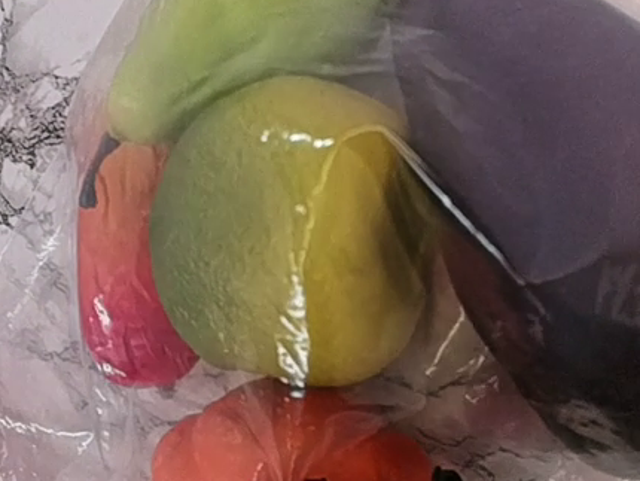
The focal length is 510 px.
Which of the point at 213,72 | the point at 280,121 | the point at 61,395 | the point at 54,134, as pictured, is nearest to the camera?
the point at 280,121

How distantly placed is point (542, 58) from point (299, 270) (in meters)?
0.097

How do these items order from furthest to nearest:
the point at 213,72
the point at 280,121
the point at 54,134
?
the point at 54,134 → the point at 213,72 → the point at 280,121

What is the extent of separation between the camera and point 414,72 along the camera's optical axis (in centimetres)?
15.0

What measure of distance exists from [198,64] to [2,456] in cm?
22.8

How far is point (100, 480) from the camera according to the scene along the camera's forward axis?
0.618ft

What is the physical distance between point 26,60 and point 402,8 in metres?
0.225

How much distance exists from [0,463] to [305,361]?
22.1 centimetres

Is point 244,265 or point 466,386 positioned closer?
point 244,265

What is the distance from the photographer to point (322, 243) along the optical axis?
0.336 feet

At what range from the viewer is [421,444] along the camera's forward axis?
0.140 metres

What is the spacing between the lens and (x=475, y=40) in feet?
0.473

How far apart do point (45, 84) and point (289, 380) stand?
8.79 inches

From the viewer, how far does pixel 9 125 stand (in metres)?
0.250

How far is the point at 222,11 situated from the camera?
0.412ft

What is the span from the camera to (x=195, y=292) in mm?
113

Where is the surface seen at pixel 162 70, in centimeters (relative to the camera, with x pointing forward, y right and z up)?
(13.2, -4.4, 4.6)

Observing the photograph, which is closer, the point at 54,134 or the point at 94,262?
the point at 94,262

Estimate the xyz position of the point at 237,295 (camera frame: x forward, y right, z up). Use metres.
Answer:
(0.108, -0.018, -0.012)

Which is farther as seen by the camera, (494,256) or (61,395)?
(61,395)

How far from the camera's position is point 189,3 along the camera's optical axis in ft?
0.420

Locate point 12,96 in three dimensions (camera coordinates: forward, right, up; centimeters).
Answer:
(25.4, -18.0, 8.2)

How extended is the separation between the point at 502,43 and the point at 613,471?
0.130 m
